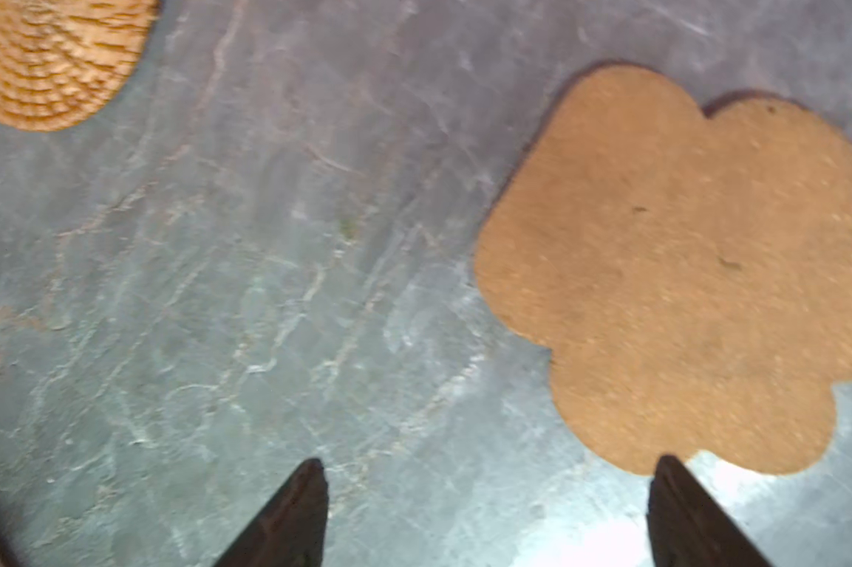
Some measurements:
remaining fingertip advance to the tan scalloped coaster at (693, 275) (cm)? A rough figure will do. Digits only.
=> 7
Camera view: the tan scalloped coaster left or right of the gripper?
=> right
